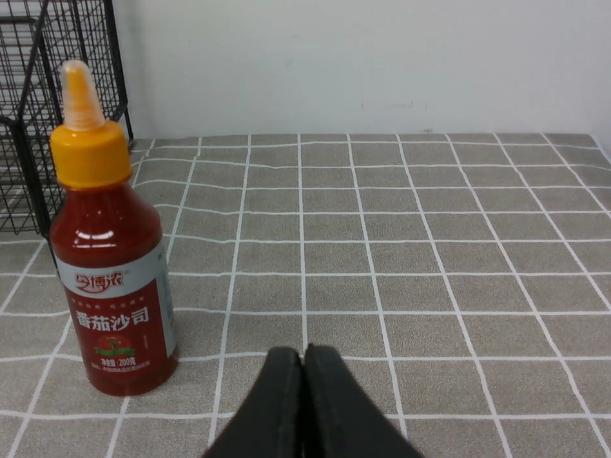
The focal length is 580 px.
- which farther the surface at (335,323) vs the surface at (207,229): the surface at (207,229)
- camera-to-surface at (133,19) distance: 52.4 cm
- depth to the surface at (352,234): 45.5 cm
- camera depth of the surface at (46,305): 37.7 cm
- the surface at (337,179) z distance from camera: 52.6 cm
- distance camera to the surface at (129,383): 31.3 cm
